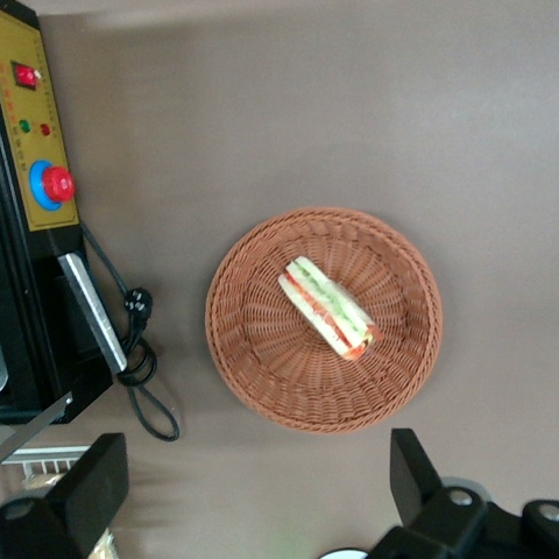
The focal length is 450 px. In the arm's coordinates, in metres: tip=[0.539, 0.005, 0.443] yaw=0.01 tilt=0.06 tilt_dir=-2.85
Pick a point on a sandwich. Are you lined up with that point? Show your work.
Sandwich: at (327, 306)
Going straight down, the gripper lands at: (327, 264)
Offset right in the image ≈ 0.003 m
Offset up in the image ≈ -0.039 m
Image right, in the arm's axes = (cos(yaw), sin(yaw)) = (cos(0.01), sin(0.01)) = (1.000, 0.010)
Image up, in the arm's axes = (-sin(yaw), cos(yaw)) = (-0.010, 1.000)
Move = offset right · image right + offset up · image up = 0.003 · (1.000, 0.010) + (-0.039) · (-0.010, 1.000) = (0.003, -0.039) m
New position = tip + move = (0.539, 0.005) + (0.003, -0.039) = (0.542, -0.034) m
Distance to move = √(0.003² + (-0.039)²) = 0.039 m
Lined up (within 0.02 m)? 0.039 ≥ 0.02, so no
